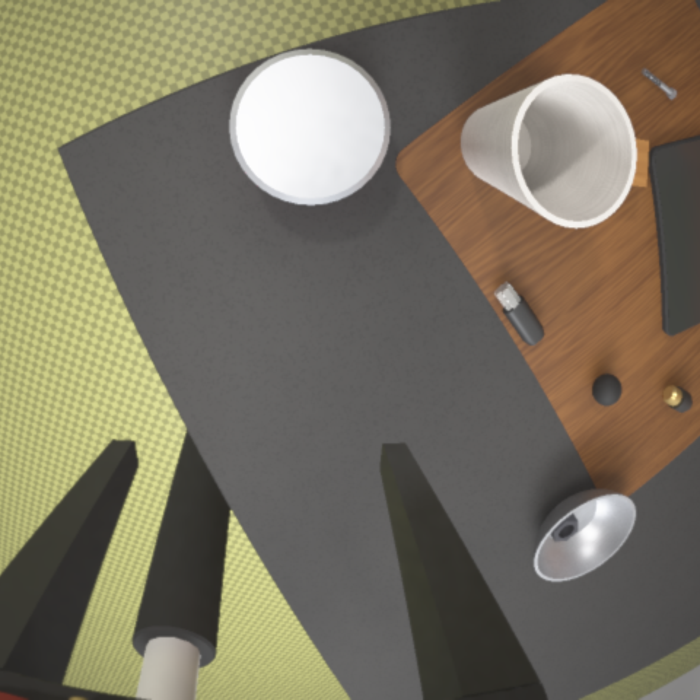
(1) distance from fingertips to the bolt at pixel 659,83 (centimeters)?
Solution: That's about 36.1 centimetres.
(2) how do i move the hand so it points straight at the nut at pixel 566,528, left/right and up/down
I need it in centimeters.
Solution: The move is 26.8 centimetres to the right and 23.0 centimetres down.
(3) Which of the cup at pixel 556,149 and the bowl at pixel 592,535 sits nearer to my fingertips?
Solution: Closest is the cup.
